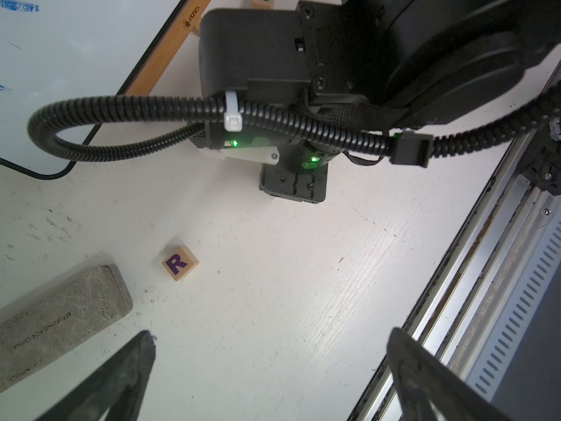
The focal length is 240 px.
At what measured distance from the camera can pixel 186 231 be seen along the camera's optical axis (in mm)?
324

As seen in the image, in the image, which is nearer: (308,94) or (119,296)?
(308,94)

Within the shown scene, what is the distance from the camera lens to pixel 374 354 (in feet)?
1.071

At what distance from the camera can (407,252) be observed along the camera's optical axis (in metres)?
0.350

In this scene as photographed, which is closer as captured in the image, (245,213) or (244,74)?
(244,74)

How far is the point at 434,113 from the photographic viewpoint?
12.0 cm

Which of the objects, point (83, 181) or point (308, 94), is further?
point (83, 181)

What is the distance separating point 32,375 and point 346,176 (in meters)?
0.478

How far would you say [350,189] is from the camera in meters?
0.354

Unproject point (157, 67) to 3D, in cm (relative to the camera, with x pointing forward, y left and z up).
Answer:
(29.7, 16.0, 17.4)

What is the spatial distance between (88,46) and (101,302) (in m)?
0.272

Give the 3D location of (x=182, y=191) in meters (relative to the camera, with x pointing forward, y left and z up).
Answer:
(0.331, 0.141, 0.025)

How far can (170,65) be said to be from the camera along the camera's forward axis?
1.157ft

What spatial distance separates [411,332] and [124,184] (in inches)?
17.60

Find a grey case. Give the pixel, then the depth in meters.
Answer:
[49, 328], 0.264 meters

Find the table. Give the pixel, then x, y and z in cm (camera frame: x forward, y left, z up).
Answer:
(303, 292), at (32.8, -3.1, -10.6)

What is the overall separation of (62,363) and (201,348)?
17.3 centimetres

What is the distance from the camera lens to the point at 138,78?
28.6 cm

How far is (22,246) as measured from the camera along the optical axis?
0.302 metres
